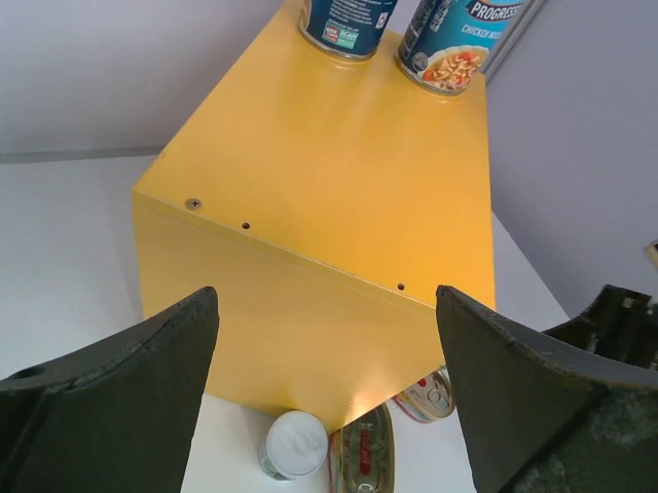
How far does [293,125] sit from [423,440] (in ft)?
1.543

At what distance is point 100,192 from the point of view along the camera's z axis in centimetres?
61.3

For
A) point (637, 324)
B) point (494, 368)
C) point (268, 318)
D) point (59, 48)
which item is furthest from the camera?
point (59, 48)

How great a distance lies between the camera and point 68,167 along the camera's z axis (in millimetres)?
620

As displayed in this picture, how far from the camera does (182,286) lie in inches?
11.74

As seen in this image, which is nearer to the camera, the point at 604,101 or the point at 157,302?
the point at 157,302

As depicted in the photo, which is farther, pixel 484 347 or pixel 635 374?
pixel 484 347

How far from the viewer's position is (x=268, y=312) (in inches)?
11.81

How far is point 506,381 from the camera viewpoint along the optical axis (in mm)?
91

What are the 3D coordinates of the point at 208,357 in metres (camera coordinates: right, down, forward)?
(-0.043, 0.038, 0.138)

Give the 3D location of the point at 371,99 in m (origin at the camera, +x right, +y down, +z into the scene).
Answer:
(0.036, -0.134, 0.361)

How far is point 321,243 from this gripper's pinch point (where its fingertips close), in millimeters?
101

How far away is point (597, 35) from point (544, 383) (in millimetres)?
872

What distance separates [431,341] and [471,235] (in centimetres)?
8.4

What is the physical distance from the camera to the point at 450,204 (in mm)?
311

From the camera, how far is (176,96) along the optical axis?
650 millimetres

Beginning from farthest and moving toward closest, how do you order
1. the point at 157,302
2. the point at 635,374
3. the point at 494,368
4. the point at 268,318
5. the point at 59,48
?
the point at 59,48 → the point at 157,302 → the point at 268,318 → the point at 494,368 → the point at 635,374

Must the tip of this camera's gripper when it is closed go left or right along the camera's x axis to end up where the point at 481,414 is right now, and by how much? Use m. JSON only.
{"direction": "right", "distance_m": 0.042}

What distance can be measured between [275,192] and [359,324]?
109 mm

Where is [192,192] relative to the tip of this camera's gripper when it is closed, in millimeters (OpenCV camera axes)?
(-81, -51, 90)

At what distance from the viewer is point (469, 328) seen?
0.115m

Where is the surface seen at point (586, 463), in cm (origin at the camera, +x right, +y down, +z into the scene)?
(4.2, 3.6, 6.6)

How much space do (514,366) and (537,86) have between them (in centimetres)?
90.4

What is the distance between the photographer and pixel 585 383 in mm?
63

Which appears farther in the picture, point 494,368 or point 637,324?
point 637,324

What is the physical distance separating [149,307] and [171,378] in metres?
0.261

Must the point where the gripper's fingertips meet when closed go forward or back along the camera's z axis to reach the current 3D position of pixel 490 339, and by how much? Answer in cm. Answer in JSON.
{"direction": "back", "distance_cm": 5.1}
